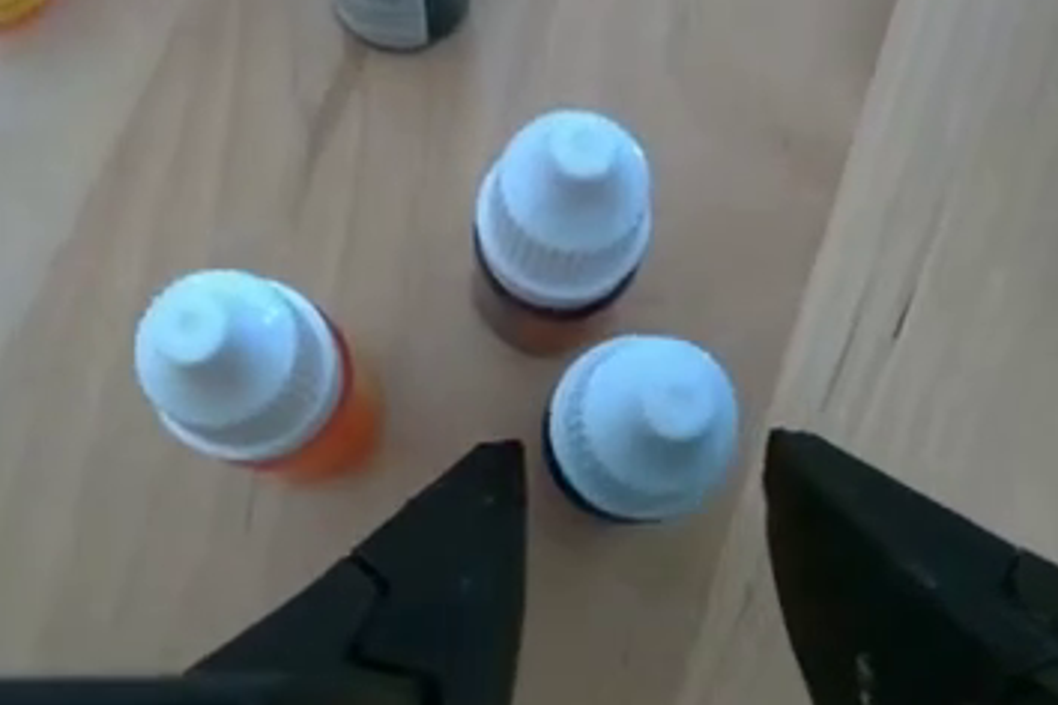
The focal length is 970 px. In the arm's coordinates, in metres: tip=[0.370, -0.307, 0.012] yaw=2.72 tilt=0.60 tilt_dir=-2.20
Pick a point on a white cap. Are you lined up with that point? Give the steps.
White cap: pixel (638, 428)
Going straight down, the gripper lands at: (637, 460)
Gap right in the image ≈ -0.005 m
Gap up in the image ≈ 0.002 m
Image right, in the arm's axes = (cos(yaw), sin(yaw)) = (cos(2.72), sin(2.72)) = (-0.912, 0.409)
Image up, in the arm's axes = (-sin(yaw), cos(yaw)) = (-0.409, -0.912)
Move = gap right × image right + gap up × image up = -0.005 × (-0.912, 0.409) + 0.002 × (-0.409, -0.912) = (0.004, -0.004) m
New position = tip + move = (0.370, -0.307) + (0.004, -0.004) = (0.374, -0.311) m
Length of the move = √(0.004² + (-0.004)²) = 0.006 m
Lined up (within 0.02 m)? 0.006 < 0.02, so yes
